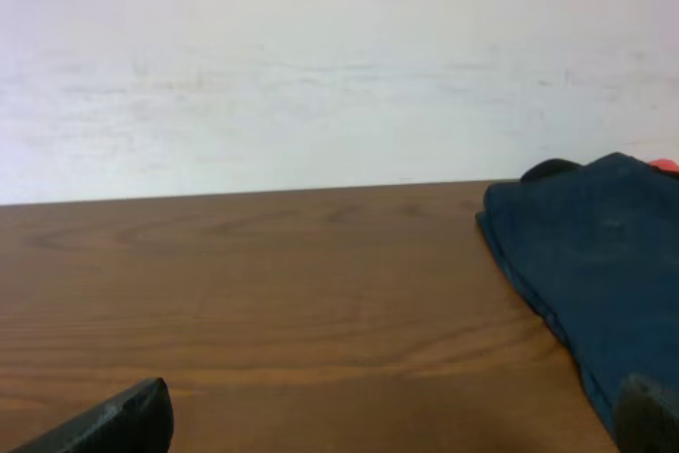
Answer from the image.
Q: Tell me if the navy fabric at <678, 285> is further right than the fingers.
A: Yep.
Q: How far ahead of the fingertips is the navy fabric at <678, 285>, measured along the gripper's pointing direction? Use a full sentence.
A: Along where the gripper points, the separation between its tips and the navy fabric at <678, 285> is 25.5 cm.
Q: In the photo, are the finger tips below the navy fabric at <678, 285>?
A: Yep.
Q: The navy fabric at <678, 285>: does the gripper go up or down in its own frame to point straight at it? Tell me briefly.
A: Shift down.
